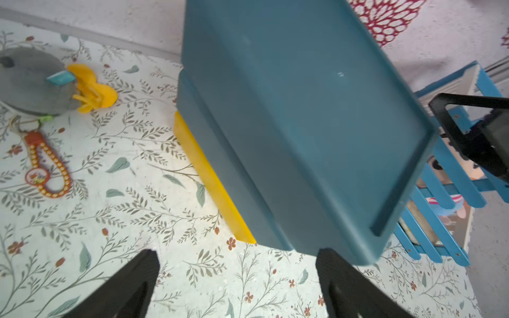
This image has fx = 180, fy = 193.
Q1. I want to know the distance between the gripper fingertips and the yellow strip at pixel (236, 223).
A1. My estimate: 165 millimetres.

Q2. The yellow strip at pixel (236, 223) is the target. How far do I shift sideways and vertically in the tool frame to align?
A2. Go 9 millimetres to the left and 106 millimetres down.

